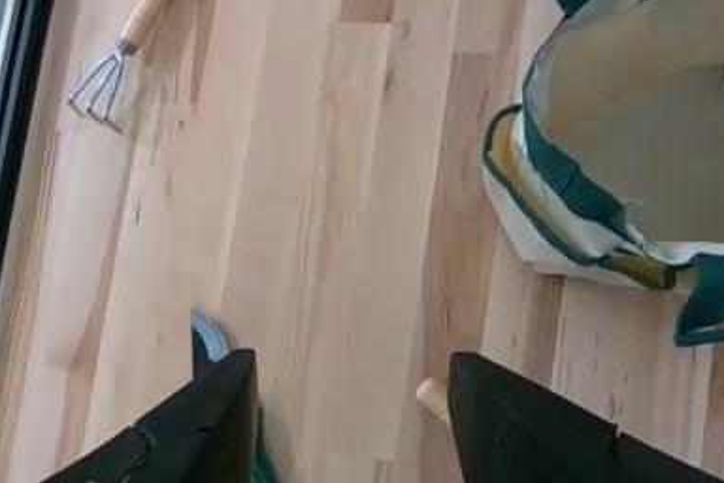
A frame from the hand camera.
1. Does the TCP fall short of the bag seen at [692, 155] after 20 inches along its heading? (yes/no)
No
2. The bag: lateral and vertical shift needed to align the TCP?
Approximately 9.2 inches right and 0.1 inches up.
